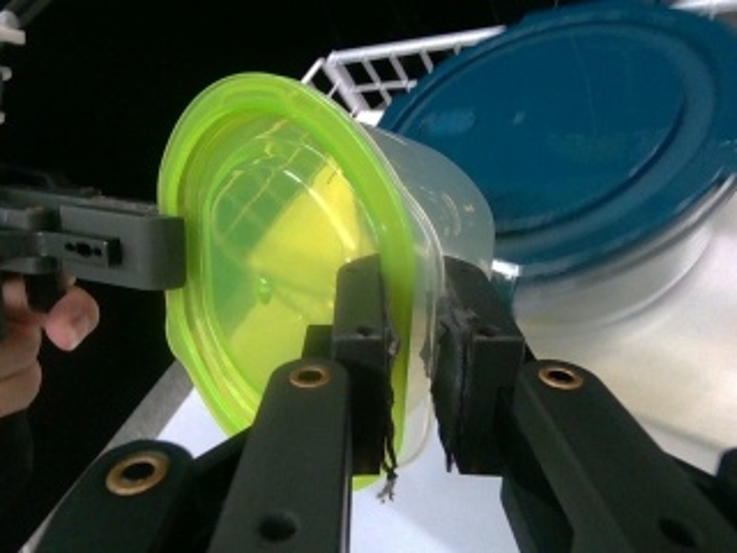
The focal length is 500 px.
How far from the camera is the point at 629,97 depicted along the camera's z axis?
0.189m

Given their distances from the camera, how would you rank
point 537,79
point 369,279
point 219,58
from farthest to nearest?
point 219,58
point 537,79
point 369,279

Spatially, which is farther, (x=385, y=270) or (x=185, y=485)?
(x=385, y=270)

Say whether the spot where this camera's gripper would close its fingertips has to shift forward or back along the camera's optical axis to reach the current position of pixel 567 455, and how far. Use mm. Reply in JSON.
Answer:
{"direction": "back", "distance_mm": 57}

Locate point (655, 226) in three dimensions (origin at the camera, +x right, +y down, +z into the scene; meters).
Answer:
(0.089, -0.015, 0.157)

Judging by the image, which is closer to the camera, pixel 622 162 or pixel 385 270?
pixel 385 270

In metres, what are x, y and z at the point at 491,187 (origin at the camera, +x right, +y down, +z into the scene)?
(0.048, -0.035, 0.198)

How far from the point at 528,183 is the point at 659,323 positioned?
82 millimetres

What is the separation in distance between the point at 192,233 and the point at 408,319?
0.309 ft

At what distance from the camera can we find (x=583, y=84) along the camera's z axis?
204mm

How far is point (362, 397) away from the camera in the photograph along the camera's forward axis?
78 mm

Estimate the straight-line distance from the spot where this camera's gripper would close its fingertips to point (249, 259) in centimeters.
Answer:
5.9

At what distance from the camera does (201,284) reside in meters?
0.171

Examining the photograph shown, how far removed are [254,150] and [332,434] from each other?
0.098 meters

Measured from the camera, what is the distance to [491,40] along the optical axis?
246mm

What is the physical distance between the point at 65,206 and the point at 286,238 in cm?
8.7

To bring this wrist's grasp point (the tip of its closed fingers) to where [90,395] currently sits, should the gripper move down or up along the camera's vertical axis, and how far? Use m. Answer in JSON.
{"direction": "down", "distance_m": 0.304}

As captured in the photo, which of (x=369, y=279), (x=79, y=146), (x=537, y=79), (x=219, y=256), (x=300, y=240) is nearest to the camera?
(x=369, y=279)

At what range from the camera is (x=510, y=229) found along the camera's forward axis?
0.594 ft

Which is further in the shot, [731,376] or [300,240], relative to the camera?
[731,376]

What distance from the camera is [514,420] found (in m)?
0.070

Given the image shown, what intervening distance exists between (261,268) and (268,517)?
10.6 centimetres

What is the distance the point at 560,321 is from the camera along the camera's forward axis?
0.219m

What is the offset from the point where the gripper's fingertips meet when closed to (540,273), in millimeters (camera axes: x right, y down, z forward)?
(51, -8, 56)

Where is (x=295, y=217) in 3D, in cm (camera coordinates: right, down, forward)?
(-1.9, -1.5, 12.9)

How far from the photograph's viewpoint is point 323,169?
0.118 metres

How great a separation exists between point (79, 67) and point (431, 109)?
0.993 m
